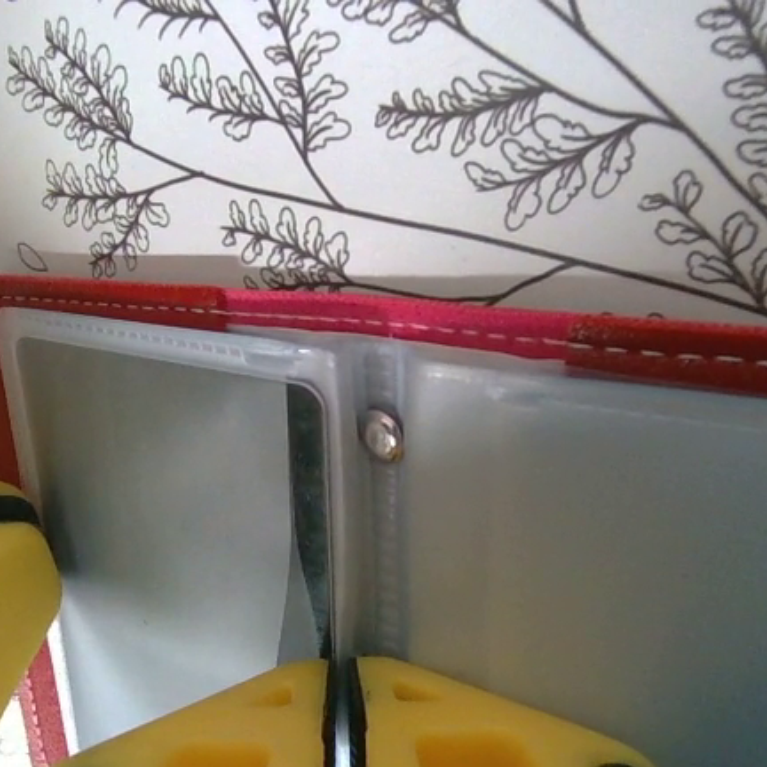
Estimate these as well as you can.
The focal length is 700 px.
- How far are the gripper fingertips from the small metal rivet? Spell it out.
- Four centimetres.
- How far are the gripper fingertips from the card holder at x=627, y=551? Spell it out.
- Four centimetres.
